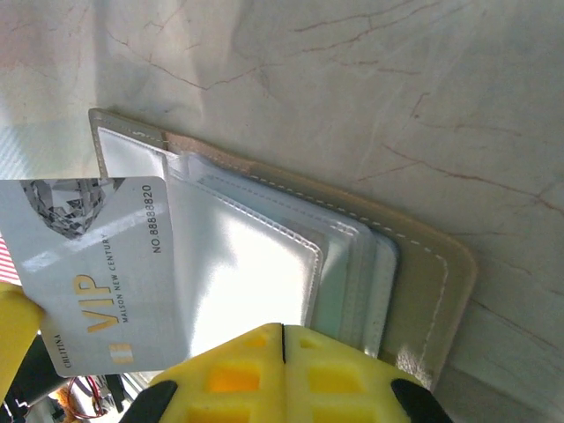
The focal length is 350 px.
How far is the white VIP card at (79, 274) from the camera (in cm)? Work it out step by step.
Real size ~ 5.1 cm
Endpoints: (21, 282), (173, 263)
Apparent size = sqrt((173 - 21)**2 + (282 - 263)**2) = 153 px
Distance = focal length * real size / apparent size = 350 * 5.1 / 153 = 11.7 cm
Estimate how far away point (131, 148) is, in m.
0.132
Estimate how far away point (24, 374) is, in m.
0.345
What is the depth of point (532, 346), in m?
0.064
